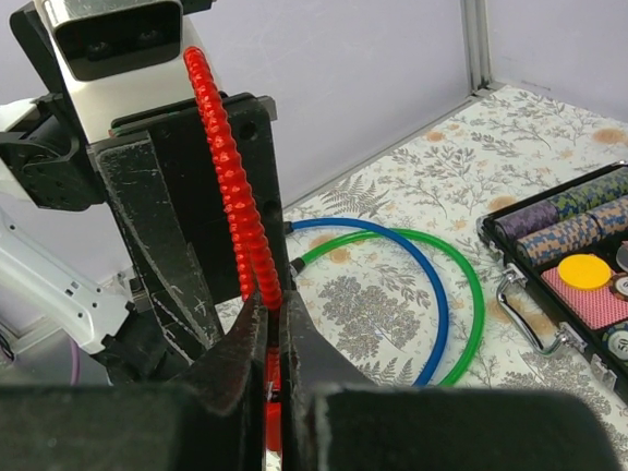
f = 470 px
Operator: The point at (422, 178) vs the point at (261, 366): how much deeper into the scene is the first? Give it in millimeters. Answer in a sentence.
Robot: The point at (422, 178) is farther by 699 millimeters.
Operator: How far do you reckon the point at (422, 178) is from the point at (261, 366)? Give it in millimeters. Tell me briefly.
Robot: About 733 millimeters, straight-line.
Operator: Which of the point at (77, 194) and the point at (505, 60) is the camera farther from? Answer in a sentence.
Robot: The point at (505, 60) is deeper.
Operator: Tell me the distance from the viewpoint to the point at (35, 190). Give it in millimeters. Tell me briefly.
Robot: Close to 301 millimeters.
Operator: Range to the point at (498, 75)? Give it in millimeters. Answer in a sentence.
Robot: The depth is 944 millimeters.
